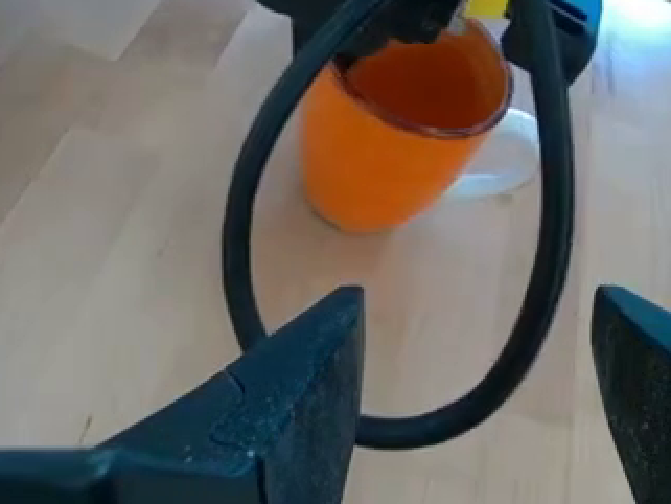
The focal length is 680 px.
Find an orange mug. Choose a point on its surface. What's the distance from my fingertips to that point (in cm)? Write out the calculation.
Where the fingertips would meet: pixel (476, 311), depth ≈ 11.0 cm
Orange mug: pixel (381, 157), depth ≈ 29.0 cm
Ahead = object depth - fingertip depth = 29.0 - 11.0 = 18.0 cm
Right of the fingertips ≈ -2.4 cm
Down from the fingertips ≈ -3.4 cm
Distance = sqrt(ahead^2 + right^2 + down^2) = sqrt(18.0^2 + (-2.4)^2 + (-3.4)^2) = 18.5 cm
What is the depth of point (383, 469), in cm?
29.5
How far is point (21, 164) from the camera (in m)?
0.323
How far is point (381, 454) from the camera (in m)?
0.299
